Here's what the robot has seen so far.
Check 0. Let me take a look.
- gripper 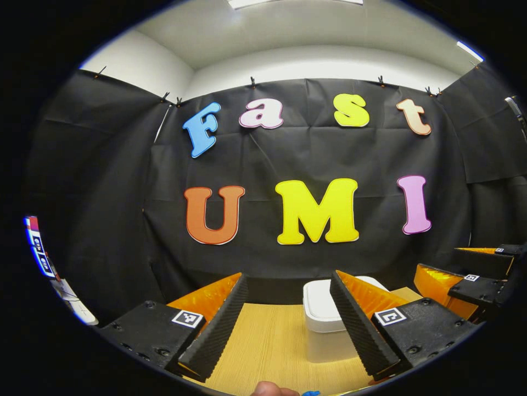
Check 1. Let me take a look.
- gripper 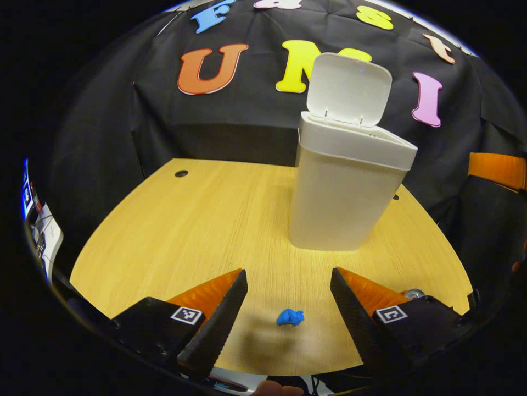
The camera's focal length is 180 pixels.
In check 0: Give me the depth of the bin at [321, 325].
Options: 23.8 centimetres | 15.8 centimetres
23.8 centimetres
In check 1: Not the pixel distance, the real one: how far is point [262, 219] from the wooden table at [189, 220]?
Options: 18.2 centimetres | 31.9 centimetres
18.2 centimetres
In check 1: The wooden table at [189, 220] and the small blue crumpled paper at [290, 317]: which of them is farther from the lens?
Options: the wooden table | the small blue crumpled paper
the wooden table
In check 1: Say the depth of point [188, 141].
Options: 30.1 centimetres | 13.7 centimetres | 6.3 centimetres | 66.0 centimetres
66.0 centimetres
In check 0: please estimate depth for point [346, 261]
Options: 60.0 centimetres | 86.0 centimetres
60.0 centimetres
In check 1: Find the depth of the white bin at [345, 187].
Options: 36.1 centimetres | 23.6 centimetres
23.6 centimetres
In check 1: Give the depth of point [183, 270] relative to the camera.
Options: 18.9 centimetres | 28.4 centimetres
28.4 centimetres
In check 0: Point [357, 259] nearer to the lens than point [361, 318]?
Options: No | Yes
No
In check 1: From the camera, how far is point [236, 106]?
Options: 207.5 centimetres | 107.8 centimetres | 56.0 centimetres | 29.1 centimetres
56.0 centimetres
